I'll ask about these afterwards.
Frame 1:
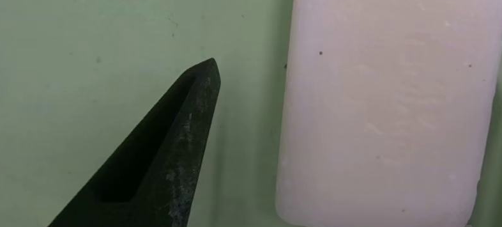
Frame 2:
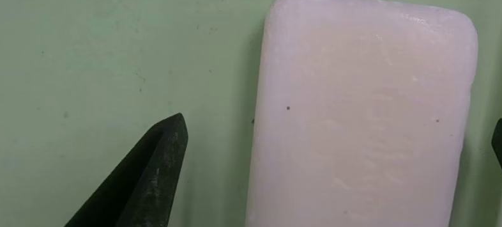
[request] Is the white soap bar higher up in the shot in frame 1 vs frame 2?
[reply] yes
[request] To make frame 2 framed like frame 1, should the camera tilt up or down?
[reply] down
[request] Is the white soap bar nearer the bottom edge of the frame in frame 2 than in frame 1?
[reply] yes
